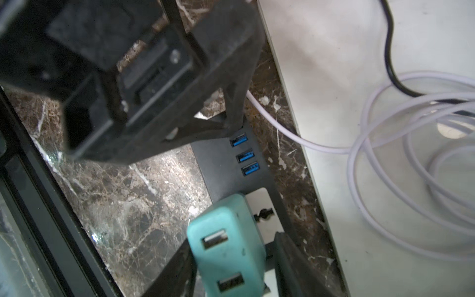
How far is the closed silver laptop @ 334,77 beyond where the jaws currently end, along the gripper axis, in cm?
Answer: Depth-wise, along the approach, the closed silver laptop @ 334,77 lies in front of the fingers by 8.2 cm.
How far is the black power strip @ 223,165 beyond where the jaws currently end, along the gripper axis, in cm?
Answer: Depth-wise, along the approach, the black power strip @ 223,165 lies in front of the fingers by 4.3 cm.
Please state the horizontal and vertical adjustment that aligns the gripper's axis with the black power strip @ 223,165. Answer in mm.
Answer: To center the black power strip @ 223,165 on the tool axis, the gripper moves 11 mm to the left and 21 mm up.
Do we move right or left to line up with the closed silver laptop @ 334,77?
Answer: In the photo, the closed silver laptop @ 334,77 is found to the right of the gripper.
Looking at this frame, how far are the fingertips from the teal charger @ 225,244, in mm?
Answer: Measured at the fingertips, my distance to the teal charger @ 225,244 is 24 mm.
